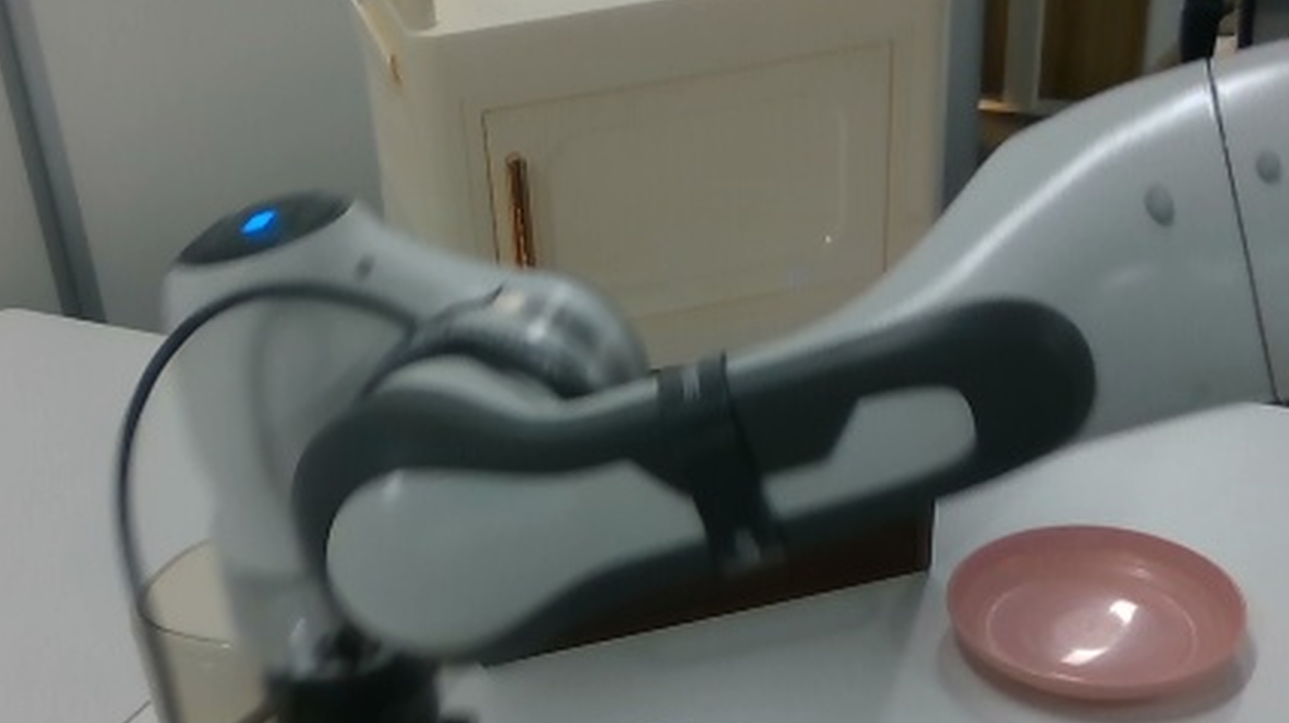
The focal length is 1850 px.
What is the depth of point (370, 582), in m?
0.59
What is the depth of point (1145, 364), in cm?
56.2
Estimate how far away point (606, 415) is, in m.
0.57
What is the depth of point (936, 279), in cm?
55.7
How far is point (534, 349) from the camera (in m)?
0.64
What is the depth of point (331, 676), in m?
0.75
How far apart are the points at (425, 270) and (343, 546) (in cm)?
12.6
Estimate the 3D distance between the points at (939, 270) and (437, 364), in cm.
16.8
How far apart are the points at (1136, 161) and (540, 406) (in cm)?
19.6
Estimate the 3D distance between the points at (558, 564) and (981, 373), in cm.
14.3
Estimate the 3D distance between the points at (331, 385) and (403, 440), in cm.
10.0
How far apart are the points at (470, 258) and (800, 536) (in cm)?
18.1
